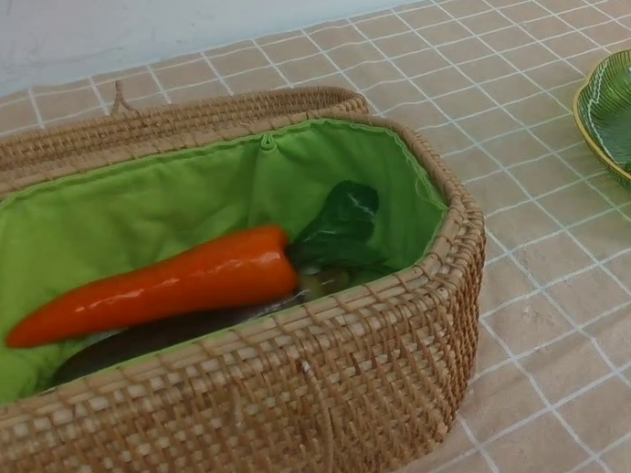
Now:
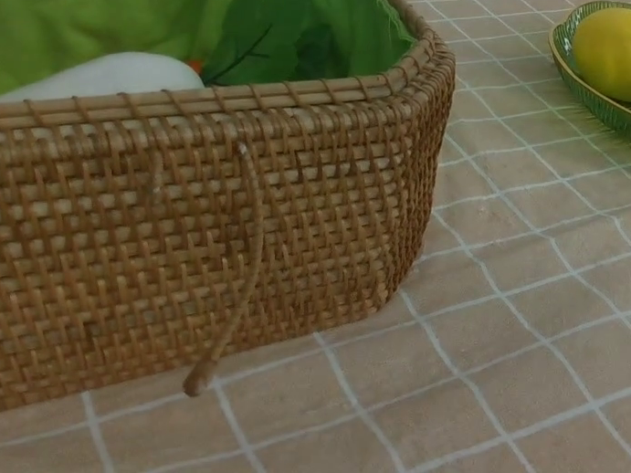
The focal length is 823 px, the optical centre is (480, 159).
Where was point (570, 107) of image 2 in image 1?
[600, 174]
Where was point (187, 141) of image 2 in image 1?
[258, 371]
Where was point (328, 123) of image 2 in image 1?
[376, 324]
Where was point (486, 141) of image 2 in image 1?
[523, 231]
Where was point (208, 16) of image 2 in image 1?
[256, 184]
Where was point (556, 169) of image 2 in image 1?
[592, 251]
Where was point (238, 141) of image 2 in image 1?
[301, 360]
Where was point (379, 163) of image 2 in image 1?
[425, 342]
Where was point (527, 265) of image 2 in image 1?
[572, 370]
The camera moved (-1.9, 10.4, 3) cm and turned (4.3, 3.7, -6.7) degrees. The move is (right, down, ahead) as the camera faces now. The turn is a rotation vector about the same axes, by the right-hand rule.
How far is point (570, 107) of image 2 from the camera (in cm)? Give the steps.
In image 1: (600, 174)
Lens distortion: small
Corrected for the turn = (600, 174) rotated by (-4.3, -3.7, 6.7) degrees = (541, 246)
Parallax in y = 246 - 107 = 139 px
Pixels from centre = 246 - 159 = 87 px
Depth = (focal length · move down - pixels from centre · move ahead) / parallax = (823 · 10.4 - 87 · 3) / 139 = (8559.2 - 261) / 139 = 8298.2 / 139 = 59.7 cm
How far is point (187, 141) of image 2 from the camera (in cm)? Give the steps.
In image 1: (258, 371)
Lens distortion: small
Corrected for the turn = (258, 371) rotated by (-4.3, -3.7, 6.7) degrees = (166, 411)
Parallax in y = 411 - 141 = 270 px
Pixels from centre = 411 - 159 = 252 px
Depth = (focal length · move down - pixels from centre · move ahead) / parallax = (823 · 10.4 - 252 · 3) / 270 = (8559.2 - 756) / 270 = 7803.2 / 270 = 28.9 cm
